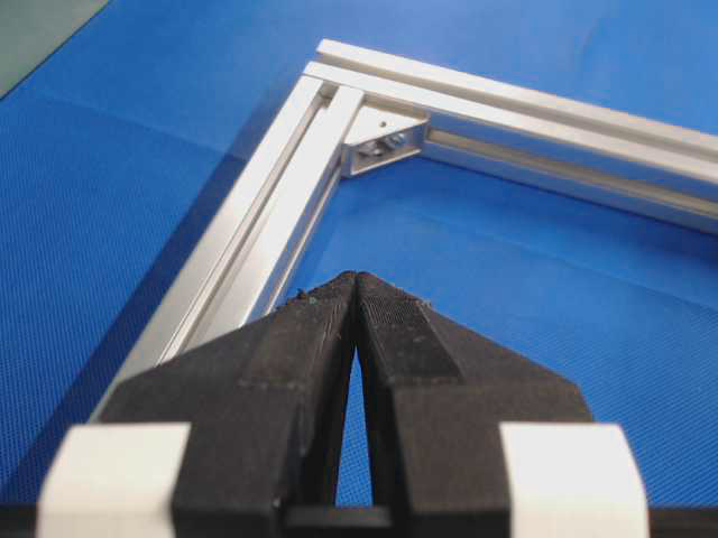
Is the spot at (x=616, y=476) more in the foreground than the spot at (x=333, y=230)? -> yes
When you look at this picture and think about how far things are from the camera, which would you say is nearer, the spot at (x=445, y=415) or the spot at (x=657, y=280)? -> the spot at (x=445, y=415)
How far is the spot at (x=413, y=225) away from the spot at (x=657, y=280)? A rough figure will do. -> roughly 8 cm
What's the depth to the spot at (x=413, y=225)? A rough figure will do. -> roughly 25 cm
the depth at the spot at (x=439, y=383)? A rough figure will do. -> roughly 8 cm
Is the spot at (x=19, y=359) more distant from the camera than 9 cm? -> yes
